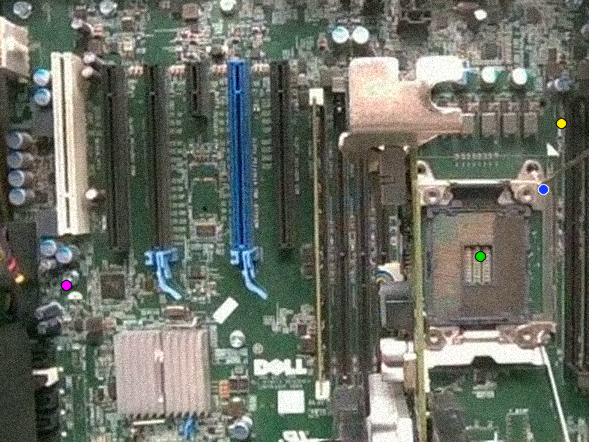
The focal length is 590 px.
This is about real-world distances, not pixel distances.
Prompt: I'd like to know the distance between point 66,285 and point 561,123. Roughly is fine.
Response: 0.26 meters

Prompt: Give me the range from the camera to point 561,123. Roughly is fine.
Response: 0.28 meters

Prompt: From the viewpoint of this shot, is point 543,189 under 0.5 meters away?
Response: Yep

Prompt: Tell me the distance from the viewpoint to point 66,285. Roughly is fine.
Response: 0.31 meters

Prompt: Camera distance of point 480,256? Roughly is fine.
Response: 0.29 meters

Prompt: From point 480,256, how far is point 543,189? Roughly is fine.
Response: 0.05 meters

